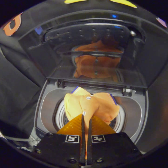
So how far away from us is the washing machine seen at (45, 109) in this picture?
A. 134 mm
B. 236 mm
B. 236 mm

how much behind the point at (98, 137) is the point at (128, 90)
A. 123 mm
B. 204 mm
A. 123 mm

Depth check: which is nearer the camera, the point at (95, 84) or the point at (50, 114)?
A. the point at (95, 84)
B. the point at (50, 114)
A. the point at (95, 84)

Where along the depth axis is the point at (109, 137), counting from the camera?
A. 56 mm
B. 27 mm
C. 19 mm
D. 39 mm
A. 56 mm

please estimate depth for the point at (58, 113)
A. 532 mm
B. 263 mm
B. 263 mm

Report the depth value at the point at (50, 91).
A. 241 mm
B. 340 mm
A. 241 mm

Please estimate how far the point at (50, 91) lies from the washing machine seen at (45, 109).
A. 82 mm
B. 26 mm
C. 47 mm
D. 15 mm
A. 82 mm

